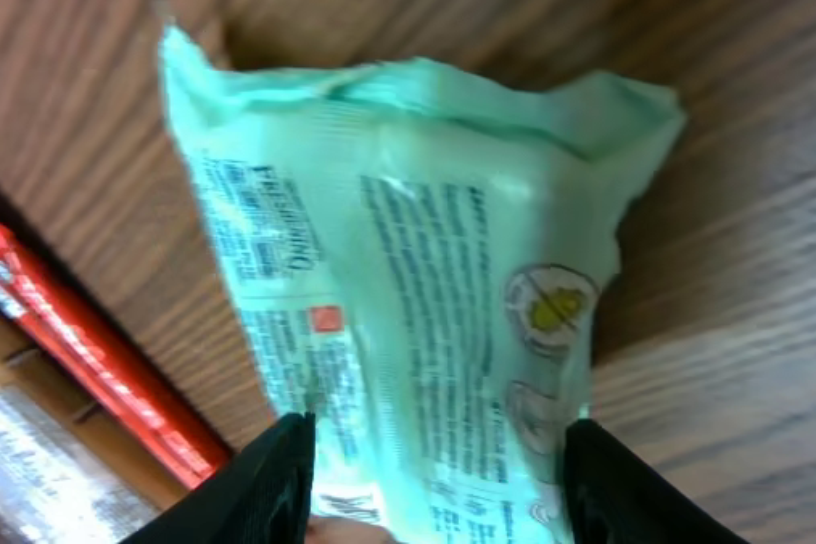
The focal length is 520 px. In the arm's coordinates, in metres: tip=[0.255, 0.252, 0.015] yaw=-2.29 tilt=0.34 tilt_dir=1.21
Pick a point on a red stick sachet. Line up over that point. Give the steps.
Red stick sachet: at (63, 335)
Going straight down, the gripper lands at: (452, 417)
Offset right in the picture ≈ -0.125 m
Offset up in the picture ≈ -0.023 m (as if seen from straight overhead; perspective puts the point's pixel above the landing spot)
Picture right, in the arm's axes = (cos(yaw), sin(yaw)) = (cos(-2.29), sin(-2.29)) = (-0.659, -0.752)
Picture up, in the arm's axes = (-sin(yaw), cos(yaw)) = (0.752, -0.659)
Move = offset right · picture right + offset up · picture up = -0.125 · (-0.659, -0.752) + (-0.023) · (0.752, -0.659) = (0.065, 0.109) m
Goal = tip + move = (0.255, 0.252) + (0.065, 0.109) = (0.320, 0.361) m
Length of the move = √(0.065² + 0.109²) = 0.127 m
Already lined up (within 0.02 m)? 0.127 ≥ 0.02, so no
